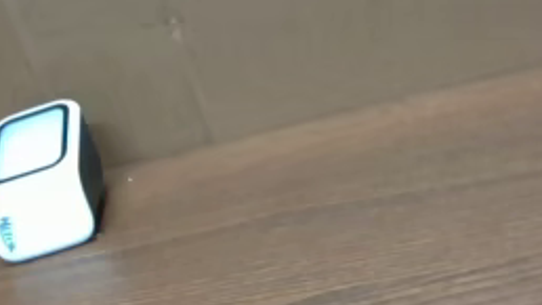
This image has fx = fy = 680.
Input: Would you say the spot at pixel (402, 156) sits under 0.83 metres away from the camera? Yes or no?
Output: Yes.
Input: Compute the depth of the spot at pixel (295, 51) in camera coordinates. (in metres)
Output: Looks like 0.601 metres.
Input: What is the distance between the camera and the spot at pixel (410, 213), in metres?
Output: 0.455 metres.
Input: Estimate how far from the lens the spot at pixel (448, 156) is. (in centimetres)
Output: It's 50.3 centimetres away.
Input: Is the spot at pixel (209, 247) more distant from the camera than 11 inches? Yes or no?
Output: Yes.
